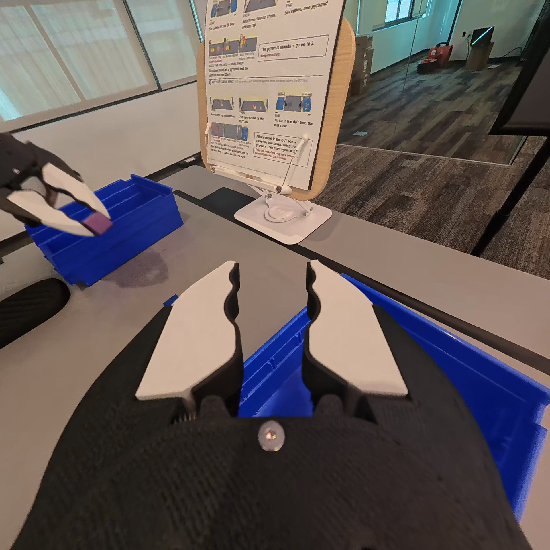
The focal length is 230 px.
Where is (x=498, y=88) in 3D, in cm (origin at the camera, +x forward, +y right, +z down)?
(346.8, 335.6, -280.5)

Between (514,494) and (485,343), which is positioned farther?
(485,343)

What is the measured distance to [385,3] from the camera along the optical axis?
15.317 ft

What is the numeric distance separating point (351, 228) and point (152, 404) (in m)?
0.533

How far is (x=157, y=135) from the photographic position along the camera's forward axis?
2.704 m

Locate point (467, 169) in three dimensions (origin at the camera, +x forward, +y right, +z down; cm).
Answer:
(200.5, 166.9, -91.7)

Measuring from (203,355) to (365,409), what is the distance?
49 millimetres

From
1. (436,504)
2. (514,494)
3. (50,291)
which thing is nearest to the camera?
(436,504)

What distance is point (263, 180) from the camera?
0.442 metres

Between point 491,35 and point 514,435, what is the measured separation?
703.7 centimetres

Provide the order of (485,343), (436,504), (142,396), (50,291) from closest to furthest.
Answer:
1. (436,504)
2. (142,396)
3. (485,343)
4. (50,291)

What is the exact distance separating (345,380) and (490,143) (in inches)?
130.95

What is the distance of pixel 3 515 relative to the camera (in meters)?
0.264

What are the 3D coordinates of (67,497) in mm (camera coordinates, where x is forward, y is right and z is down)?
(45, -40, 43)

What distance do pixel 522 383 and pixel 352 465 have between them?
26.4 centimetres

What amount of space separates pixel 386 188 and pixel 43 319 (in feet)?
7.312

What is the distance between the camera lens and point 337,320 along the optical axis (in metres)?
0.086

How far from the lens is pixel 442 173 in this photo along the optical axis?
201.5 centimetres

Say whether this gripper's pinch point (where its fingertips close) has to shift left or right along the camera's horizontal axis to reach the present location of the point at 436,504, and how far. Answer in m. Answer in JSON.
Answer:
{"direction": "right", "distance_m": 0.030}

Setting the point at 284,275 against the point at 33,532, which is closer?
the point at 33,532

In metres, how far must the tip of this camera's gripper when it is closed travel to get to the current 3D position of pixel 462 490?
0.118

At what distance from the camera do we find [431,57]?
193.37 inches

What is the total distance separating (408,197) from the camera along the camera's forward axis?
183.8 cm

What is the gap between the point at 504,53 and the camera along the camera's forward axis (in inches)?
166.71

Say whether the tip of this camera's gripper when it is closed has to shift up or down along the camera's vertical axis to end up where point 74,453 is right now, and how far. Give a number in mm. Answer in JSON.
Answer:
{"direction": "down", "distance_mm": 46}

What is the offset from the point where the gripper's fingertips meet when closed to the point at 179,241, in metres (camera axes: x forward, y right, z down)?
(0.442, -0.242, -0.080)
